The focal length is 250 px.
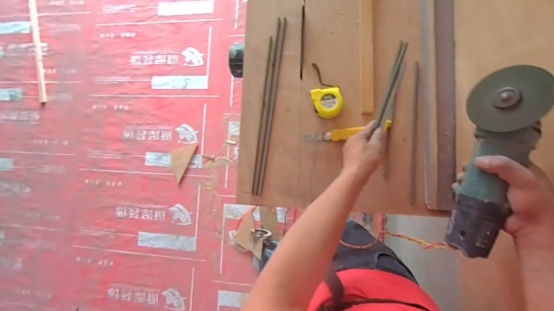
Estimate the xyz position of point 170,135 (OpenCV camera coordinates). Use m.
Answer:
(-0.681, -0.131, 1.583)

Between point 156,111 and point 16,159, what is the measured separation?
1.050 metres

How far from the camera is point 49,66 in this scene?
164.3 cm

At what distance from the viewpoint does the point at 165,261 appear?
154.1cm

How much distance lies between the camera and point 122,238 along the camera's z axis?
1.589 metres

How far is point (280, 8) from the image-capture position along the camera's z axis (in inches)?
25.77

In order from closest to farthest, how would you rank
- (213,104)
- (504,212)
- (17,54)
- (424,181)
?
(504,212) < (424,181) < (213,104) < (17,54)

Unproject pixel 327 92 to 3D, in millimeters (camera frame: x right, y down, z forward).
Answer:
(121, -150, 587)

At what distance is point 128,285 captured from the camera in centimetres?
159.9

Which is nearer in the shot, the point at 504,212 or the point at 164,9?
the point at 504,212

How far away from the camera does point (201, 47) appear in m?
1.534

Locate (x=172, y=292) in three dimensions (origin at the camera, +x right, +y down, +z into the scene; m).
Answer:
(-0.650, 0.850, 1.537)

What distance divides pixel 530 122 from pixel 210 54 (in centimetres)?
153.1

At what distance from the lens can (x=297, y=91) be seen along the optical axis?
0.635 meters

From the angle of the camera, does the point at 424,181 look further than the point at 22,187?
No

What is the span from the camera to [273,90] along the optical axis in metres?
0.645

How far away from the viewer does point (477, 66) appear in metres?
0.520

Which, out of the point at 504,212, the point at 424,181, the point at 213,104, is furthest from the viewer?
the point at 213,104

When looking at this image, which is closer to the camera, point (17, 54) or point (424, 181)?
point (424, 181)

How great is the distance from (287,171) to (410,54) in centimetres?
41.2

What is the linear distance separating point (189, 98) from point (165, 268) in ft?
3.511

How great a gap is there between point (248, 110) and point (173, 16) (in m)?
1.326

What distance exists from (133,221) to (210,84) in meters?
1.013
